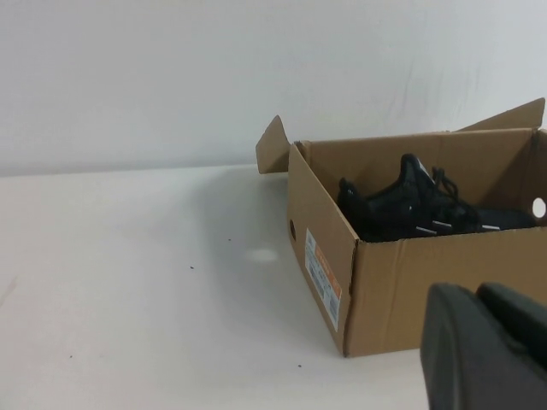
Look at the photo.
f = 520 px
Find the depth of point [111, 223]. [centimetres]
Around 66.1 centimetres
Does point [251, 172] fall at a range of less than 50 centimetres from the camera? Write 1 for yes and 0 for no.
0
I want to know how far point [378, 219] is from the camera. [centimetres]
Around 52.6 centimetres
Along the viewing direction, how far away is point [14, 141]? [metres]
Around 0.749 metres
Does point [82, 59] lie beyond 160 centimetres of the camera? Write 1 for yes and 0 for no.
0
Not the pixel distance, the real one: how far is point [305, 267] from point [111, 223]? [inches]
Around 10.5 inches
